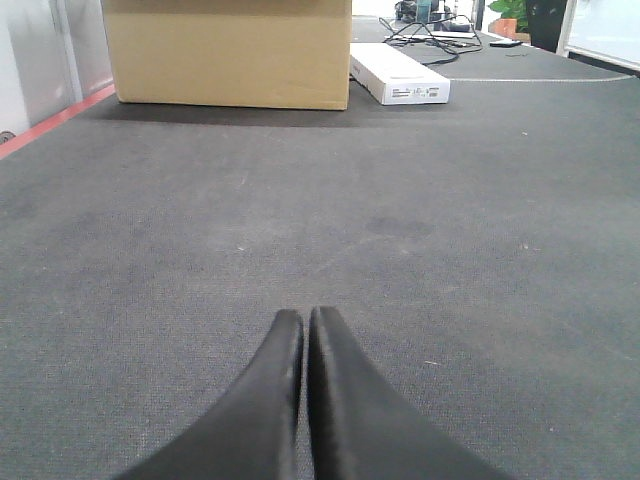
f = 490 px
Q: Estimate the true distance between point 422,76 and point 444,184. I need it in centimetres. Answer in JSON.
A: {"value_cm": 49.9}
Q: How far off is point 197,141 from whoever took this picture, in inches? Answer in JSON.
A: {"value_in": 31.1}
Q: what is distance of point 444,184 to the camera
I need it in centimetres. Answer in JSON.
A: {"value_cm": 63.5}
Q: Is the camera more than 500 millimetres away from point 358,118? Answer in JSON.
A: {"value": true}
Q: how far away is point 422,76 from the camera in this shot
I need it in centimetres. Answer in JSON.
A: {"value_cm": 105.8}
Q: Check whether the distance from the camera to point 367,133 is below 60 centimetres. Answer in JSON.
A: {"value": false}
